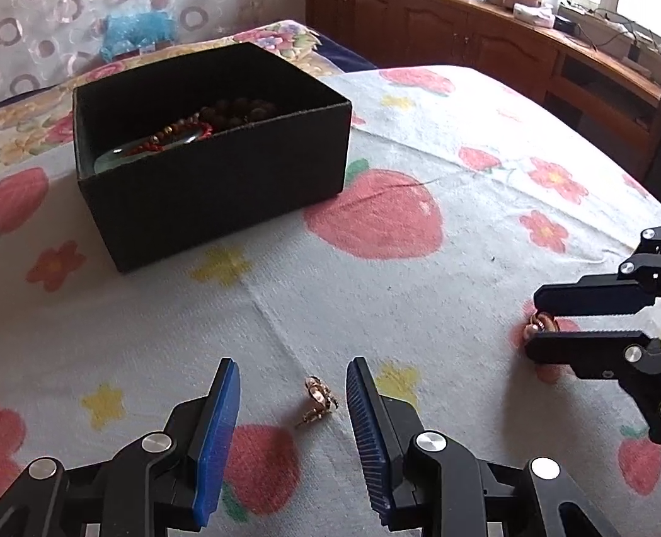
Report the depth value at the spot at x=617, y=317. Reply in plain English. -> Roughly 0.173 m.
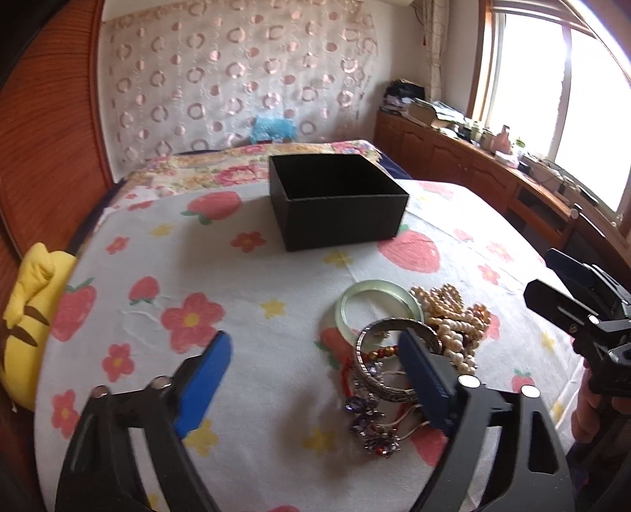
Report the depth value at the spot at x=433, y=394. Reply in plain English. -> Roughly 0.068 m.
